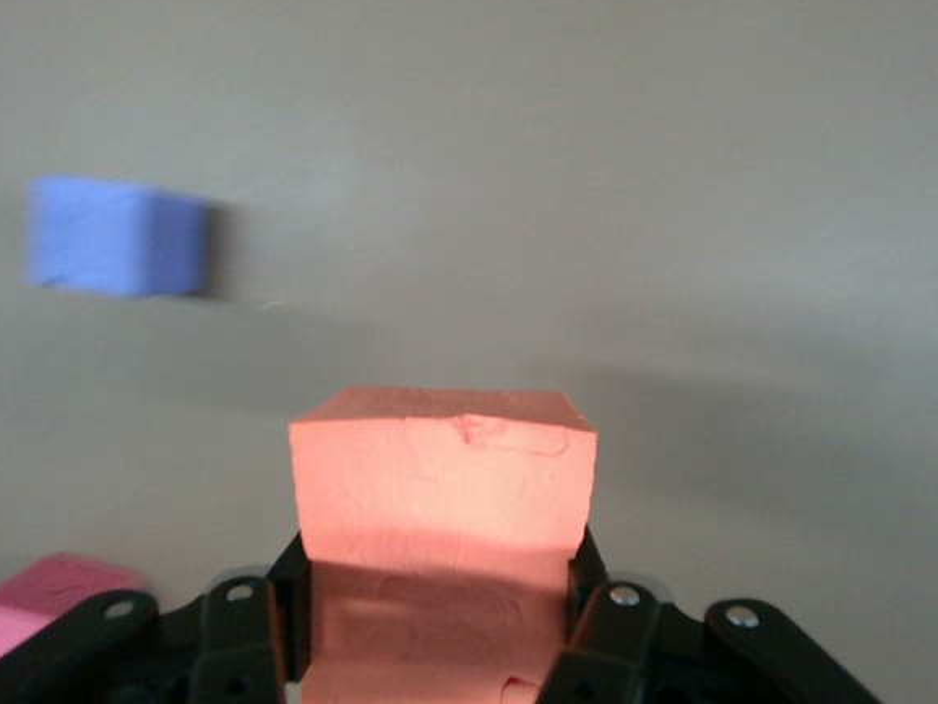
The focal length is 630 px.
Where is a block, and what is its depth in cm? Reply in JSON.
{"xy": [442, 485], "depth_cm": 12.7}
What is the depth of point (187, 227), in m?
0.375
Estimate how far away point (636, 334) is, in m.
0.373
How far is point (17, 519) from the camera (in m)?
0.416
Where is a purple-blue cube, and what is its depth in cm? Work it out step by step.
Pixel: (120, 239)
Edge pixels: (117, 296), (131, 184)
Size in the image = √((131 - 117)² + (296 - 184)²) = 113 px
Actual size ≈ 6.0 cm
Depth = focal length × actual size / size in the image = 630 × 6.0 / 113 = 33.5 cm
